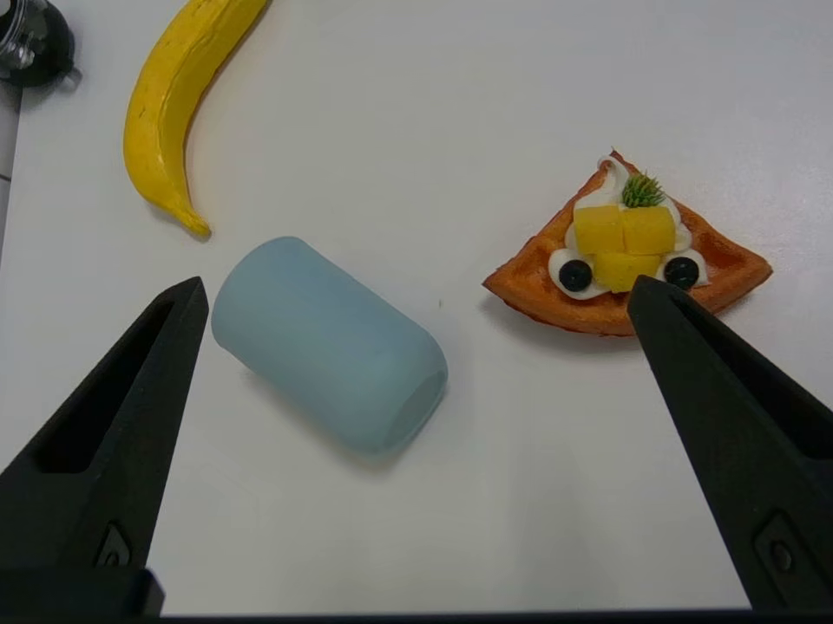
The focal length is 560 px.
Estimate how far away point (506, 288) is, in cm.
25.8
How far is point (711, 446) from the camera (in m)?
0.092
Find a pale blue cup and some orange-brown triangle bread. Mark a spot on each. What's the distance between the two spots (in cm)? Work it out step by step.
Pale blue cup: at (311, 330), depth ≈ 25.5 cm
Orange-brown triangle bread: at (739, 269), depth ≈ 21.6 cm
Difference in the image plane ≈ 17.3 cm
Depth difference = 25.5 - 21.6 = 3.9 cm
Total distance = √(difference in the image plane² + depth difference²) = √(17.3² + 3.9²) = 17.7 cm
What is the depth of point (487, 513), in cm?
27.4
